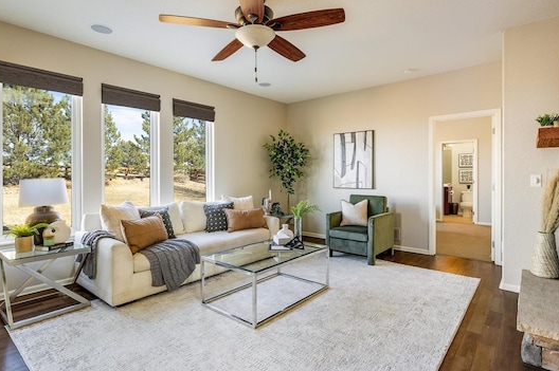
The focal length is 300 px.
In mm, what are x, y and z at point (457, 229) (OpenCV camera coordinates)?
(3942, 970, 6482)

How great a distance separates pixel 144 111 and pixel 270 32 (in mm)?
2663

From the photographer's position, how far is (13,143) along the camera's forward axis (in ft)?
10.7

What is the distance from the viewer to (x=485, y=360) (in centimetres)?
200

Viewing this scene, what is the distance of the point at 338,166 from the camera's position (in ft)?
18.1

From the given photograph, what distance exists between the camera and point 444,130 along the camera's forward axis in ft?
24.4

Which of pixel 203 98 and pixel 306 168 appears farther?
pixel 306 168

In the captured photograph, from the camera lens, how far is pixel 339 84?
16.0 ft

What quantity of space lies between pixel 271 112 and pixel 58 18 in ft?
12.0

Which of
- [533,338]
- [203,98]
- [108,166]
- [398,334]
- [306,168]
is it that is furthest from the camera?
[306,168]

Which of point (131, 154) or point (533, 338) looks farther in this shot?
point (131, 154)

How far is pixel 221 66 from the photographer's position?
13.6 feet

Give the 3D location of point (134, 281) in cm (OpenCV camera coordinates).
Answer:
(-137, 91, 298)

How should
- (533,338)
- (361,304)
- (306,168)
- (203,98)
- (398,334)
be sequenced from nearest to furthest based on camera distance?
(533,338) → (398,334) → (361,304) → (203,98) → (306,168)

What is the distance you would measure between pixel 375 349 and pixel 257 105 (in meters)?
4.63

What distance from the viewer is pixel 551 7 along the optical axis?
8.32ft

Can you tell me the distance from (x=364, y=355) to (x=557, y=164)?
259cm

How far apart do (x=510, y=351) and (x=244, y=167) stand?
14.4ft

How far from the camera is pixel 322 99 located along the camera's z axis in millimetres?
5742

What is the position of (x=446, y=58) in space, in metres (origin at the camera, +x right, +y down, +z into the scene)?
(2.17, -1.66, 3.74)

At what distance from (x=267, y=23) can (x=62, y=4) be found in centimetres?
190

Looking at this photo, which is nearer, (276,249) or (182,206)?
(276,249)

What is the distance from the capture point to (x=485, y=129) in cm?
690
